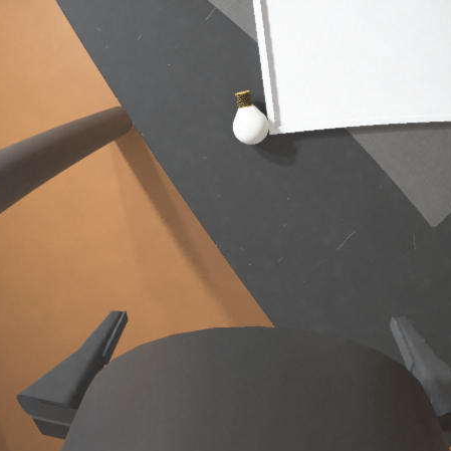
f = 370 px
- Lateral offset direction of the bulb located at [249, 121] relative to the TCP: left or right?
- left
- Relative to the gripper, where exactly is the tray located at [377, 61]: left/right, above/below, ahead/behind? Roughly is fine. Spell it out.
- one hundred twenty-nine millimetres right, ninety-eight millimetres up, three hundred twenty-four millimetres forward
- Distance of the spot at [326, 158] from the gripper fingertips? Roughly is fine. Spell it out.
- three hundred thirty-four millimetres
